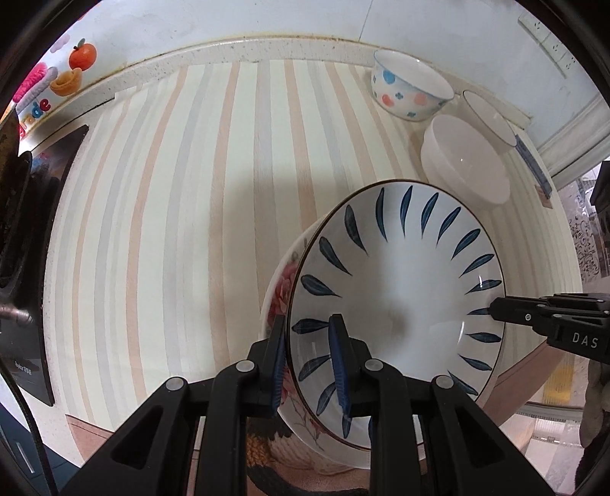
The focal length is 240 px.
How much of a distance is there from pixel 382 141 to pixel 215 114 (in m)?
0.188

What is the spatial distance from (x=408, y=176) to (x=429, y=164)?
0.028 meters

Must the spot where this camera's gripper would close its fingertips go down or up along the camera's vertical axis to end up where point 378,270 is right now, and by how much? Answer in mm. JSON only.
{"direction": "up", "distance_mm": 27}

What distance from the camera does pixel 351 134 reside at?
218 mm

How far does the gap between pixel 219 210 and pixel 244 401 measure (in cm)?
15.7

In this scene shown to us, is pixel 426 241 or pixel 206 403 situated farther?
pixel 426 241

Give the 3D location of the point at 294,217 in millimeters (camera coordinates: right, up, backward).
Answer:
(-10, 33, -187)

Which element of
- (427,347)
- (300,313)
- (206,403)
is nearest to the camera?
(206,403)

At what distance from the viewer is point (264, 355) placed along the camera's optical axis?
0.084 m

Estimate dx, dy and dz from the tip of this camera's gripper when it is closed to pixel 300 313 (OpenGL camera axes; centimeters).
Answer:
(-0.3, 0.6, 0.9)

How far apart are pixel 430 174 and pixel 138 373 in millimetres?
319

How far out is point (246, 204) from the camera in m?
0.186

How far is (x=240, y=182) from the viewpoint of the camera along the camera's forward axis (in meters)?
0.191

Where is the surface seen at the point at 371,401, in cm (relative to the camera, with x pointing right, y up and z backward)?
(2.0, -4.5, -6.1)

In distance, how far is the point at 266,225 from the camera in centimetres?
18.4

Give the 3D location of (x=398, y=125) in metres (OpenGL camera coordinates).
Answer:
(0.110, 0.159, -0.233)

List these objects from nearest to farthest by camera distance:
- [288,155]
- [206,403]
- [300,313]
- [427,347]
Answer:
[206,403] → [300,313] → [427,347] → [288,155]

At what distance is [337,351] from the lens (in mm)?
86

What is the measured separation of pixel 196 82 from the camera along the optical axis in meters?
0.228

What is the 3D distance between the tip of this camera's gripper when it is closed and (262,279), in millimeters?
57

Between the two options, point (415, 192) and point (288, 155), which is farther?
point (288, 155)

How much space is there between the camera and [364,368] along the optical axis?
7.2 cm

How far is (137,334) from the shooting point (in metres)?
0.147

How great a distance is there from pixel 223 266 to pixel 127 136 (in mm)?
226

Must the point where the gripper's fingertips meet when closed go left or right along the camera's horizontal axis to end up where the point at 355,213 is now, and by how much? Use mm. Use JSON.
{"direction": "right", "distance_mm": 29}

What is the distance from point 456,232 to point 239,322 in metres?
0.172
